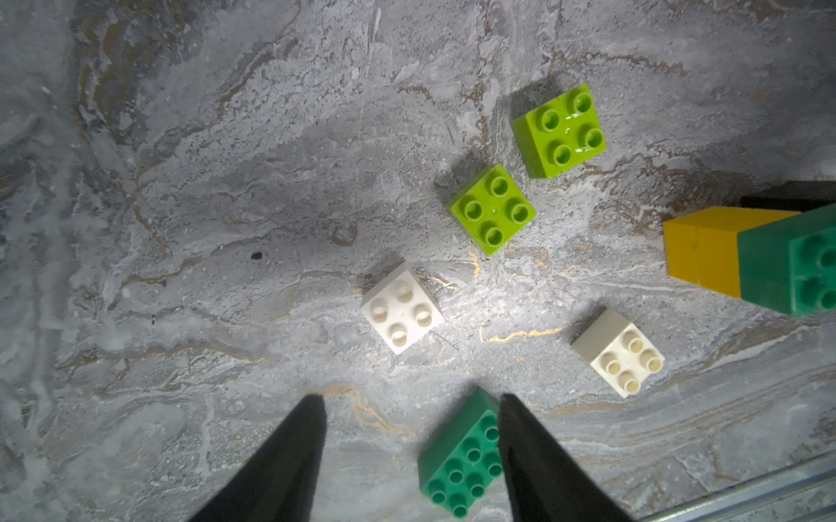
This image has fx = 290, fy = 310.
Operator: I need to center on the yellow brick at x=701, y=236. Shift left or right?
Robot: Right.
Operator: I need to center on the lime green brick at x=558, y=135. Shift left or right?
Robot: Right.
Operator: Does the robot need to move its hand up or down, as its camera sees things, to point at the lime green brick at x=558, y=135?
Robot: Up.
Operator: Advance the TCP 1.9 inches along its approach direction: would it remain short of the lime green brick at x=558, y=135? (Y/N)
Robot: Y.
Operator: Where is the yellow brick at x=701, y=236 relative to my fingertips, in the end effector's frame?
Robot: Right by 5.7 inches, then up by 1.1 inches, then forward by 2.9 inches.
